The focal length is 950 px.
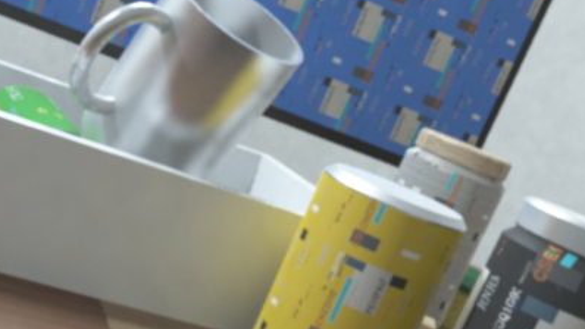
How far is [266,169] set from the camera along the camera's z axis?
69.6 centimetres

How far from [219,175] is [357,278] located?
10.60 inches

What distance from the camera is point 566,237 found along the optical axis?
1.425 ft

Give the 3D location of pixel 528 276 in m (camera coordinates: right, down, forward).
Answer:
(0.103, 0.050, 0.438)

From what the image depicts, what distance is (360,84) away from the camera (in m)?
0.86

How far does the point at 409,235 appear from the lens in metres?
0.45

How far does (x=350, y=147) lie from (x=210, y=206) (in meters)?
0.39

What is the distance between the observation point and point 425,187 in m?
0.70

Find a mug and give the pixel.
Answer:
(185, 74)

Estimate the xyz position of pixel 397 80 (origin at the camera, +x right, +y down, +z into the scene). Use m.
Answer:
(0.091, -0.074, 0.866)

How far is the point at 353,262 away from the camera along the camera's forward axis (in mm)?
447

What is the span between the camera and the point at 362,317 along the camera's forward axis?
44.9 centimetres

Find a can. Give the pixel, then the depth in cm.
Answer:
(353, 293), 44.8 cm

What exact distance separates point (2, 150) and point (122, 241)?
0.08 meters

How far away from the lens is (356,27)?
84.4cm
